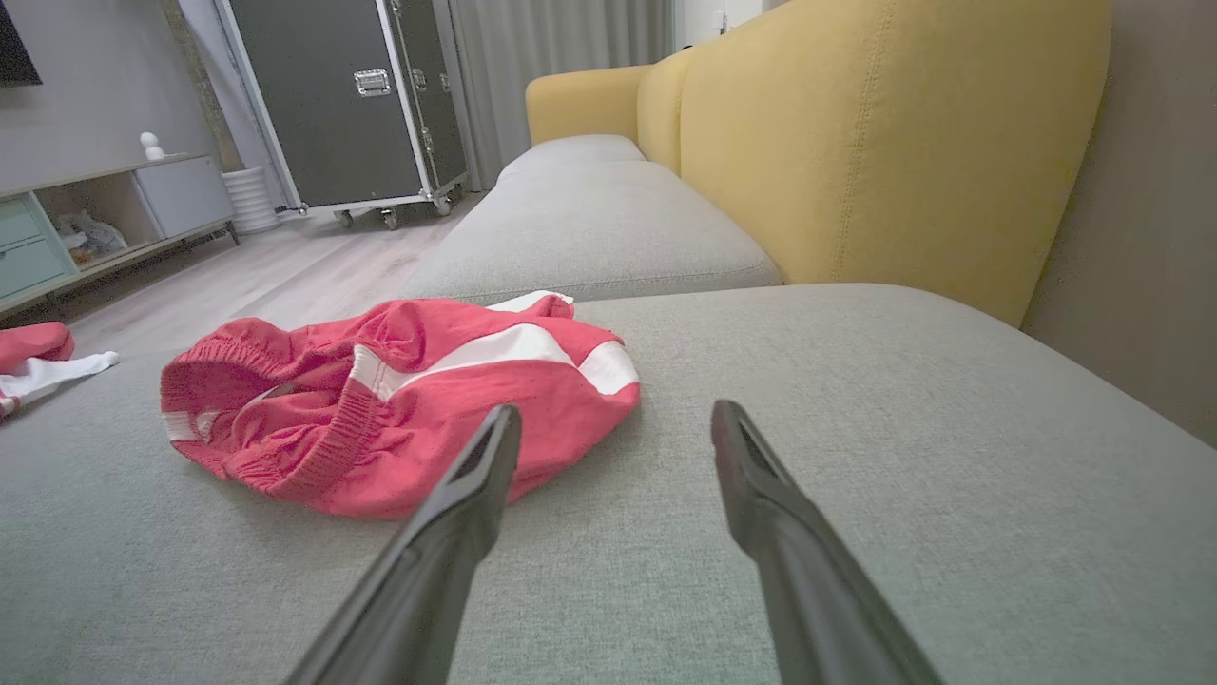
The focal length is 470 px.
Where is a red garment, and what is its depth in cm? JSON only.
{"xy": [403, 398], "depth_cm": 21.9}
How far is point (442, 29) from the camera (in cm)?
297.4
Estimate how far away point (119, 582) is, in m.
0.201
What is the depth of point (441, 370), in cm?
24.2
